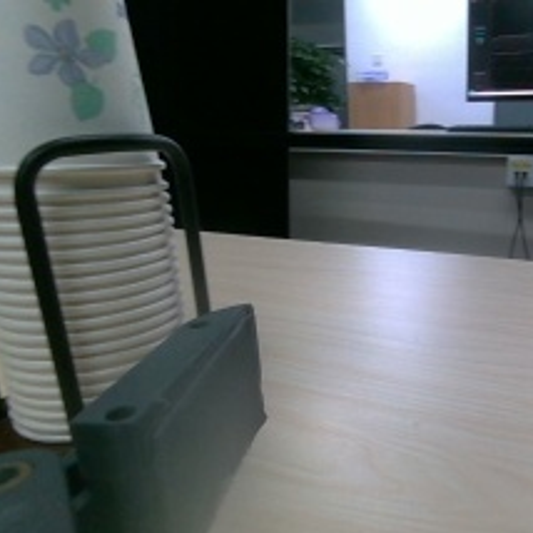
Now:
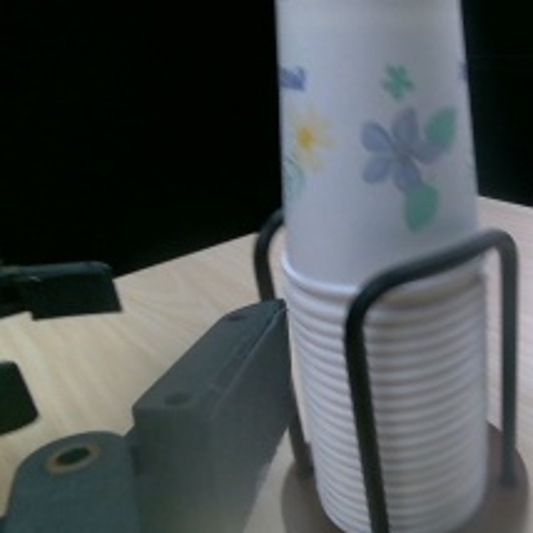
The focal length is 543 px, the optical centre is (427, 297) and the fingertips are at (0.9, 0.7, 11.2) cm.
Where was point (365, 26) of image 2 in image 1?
out of view
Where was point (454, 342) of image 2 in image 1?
[134, 228]
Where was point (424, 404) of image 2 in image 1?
[110, 284]
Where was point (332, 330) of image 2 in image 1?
[4, 212]
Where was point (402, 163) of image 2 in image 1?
[66, 62]
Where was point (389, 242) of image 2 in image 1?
[56, 127]
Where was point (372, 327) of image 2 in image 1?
[45, 204]
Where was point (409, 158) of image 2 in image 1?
[73, 60]
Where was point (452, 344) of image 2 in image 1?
[132, 229]
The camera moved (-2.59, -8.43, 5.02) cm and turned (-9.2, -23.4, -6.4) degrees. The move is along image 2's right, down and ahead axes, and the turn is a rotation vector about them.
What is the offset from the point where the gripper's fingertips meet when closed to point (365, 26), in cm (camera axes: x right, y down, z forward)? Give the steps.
Match in image 1: out of view, so can't triangulate
Estimated depth ≈ 13.8 cm
Right of the camera = (x - centre x) · depth / focal length = (365 - 427) · 13.8 / 543 = -1.6 cm
Down from the camera = (y - centre y) · depth / focal length = (26 - 297) · 13.8 / 543 = -6.9 cm
Offset = (right, down, depth) - fingertips = (-1.6, -6.9, 13.8) - (0.9, 0.7, 11.2) = (-2.5, -7.6, 2.6) cm
Would closing now pinch that exact spot? no
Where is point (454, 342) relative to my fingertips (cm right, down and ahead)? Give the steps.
Match in image 1: (134, 228)
Lens distortion: small
Corrected for the turn = (134, 228) rotated by (9.2, 23.4, 6.4) degrees = (388, 131)
Parallax in y = 131 - 342 = -211 px
Pixels from centre = 131 - 297 = -166 px
Depth = (focal length · move down - pixels from centre · move ahead) / parallax = (543 · (-8.43) - (-166) · 5.02) / (-211) = (-4577.49 - (-833.32)) / (-211) = -3744.17 / (-211) = 17.7 cm
Right of the camera = (x - centre x) · depth / focal length = (454 - 427) · 17.7 / 543 = 0.9 cm
Down from the camera = (y - centre y) · depth / focal length = (342 - 297) · 17.7 / 543 = 1.5 cm
Offset = (right, down, depth) - fingertips = (0.9, 1.5, 17.7) - (0.9, 0.7, 11.2) = (0.0, 0.8, 6.5) cm
Would closing now pinch that exact spot? no
